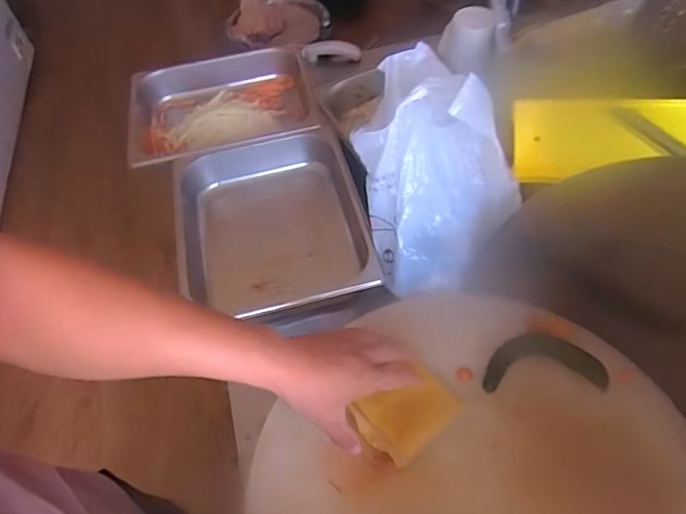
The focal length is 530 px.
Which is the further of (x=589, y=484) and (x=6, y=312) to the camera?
(x=589, y=484)

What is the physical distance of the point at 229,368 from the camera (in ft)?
1.50

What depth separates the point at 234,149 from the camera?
33.41 inches

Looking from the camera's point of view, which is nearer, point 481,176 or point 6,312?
point 6,312

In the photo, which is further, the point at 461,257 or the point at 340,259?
the point at 340,259

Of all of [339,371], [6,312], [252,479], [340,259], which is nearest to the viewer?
[6,312]

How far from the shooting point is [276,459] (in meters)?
0.56

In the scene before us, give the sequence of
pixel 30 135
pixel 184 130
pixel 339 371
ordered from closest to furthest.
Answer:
pixel 339 371 < pixel 184 130 < pixel 30 135

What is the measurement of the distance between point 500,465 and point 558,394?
0.10m

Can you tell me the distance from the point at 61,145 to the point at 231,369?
5.946 ft

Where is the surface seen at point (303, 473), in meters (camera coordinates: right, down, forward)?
(-0.042, 0.228, 0.553)

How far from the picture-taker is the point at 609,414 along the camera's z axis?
54.3cm

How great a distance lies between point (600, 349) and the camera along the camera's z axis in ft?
1.93

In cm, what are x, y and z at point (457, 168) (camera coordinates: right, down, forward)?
(13.8, -10.7, 63.5)

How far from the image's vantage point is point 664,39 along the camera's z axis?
688 millimetres

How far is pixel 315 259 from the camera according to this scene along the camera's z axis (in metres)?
0.77

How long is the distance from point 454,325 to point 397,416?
0.14m

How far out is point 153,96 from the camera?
1.00m

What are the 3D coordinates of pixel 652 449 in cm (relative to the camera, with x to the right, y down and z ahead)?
(30.3, 18.9, 51.5)

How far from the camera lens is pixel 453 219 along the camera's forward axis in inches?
25.44

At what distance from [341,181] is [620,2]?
1.509 feet

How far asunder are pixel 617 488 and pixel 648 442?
58 mm

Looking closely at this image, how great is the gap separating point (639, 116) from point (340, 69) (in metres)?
0.64
